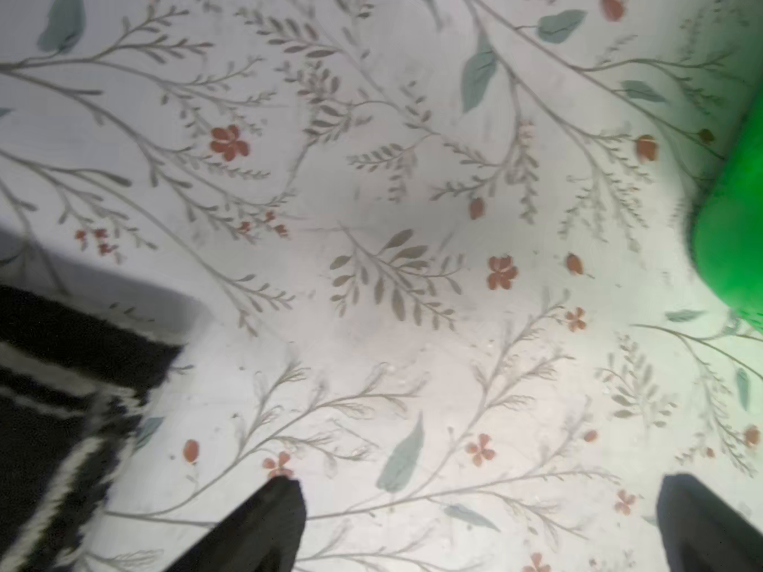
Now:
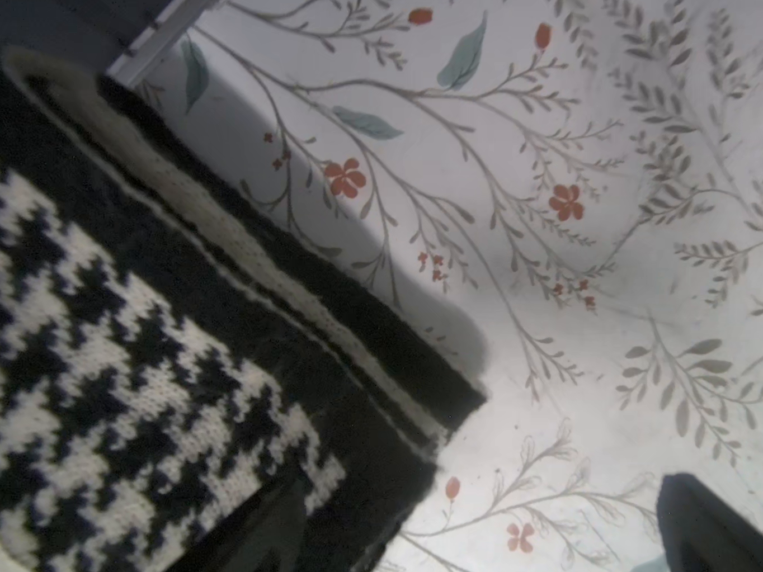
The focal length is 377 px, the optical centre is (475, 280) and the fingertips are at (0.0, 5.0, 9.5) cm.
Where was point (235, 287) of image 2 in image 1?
out of view
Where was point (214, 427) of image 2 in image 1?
out of view
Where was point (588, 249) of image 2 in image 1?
[264, 182]
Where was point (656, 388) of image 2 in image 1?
[367, 288]
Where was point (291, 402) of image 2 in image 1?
out of view
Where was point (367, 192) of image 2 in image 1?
out of view
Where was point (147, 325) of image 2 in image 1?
out of view
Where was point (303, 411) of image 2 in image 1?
out of view
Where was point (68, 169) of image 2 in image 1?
out of view
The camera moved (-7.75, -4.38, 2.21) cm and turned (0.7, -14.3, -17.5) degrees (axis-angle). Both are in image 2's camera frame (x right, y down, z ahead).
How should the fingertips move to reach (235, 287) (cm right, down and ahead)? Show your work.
Match in image 1: out of view, so can't triangulate
Estimated depth ≈ 10.6 cm
Right of the camera = (x - centre x) * depth / focal length = (235 - 475) * 10.6 / 377 = -6.7 cm
Down from the camera = (y - centre y) * depth / focal length = (287 - 280) * 10.6 / 377 = 0.2 cm
Offset = (right, down, depth) - fingertips = (-6.7, 0.2, 10.6) - (0.0, 5.0, 9.5) = (-6.7, -4.8, 1.1) cm
Between the fingers? no
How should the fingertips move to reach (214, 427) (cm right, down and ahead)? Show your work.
Match in image 1: out of view, so can't triangulate
Estimated depth ≈ 10.5 cm
Right of the camera ≈ -7.3 cm
Down from the camera ≈ 3.8 cm
Offset = (right, down, depth) - fingertips = (-7.3, 3.8, 10.5) - (0.0, 5.0, 9.5) = (-7.3, -1.2, 1.0) cm
Between the fingers? no
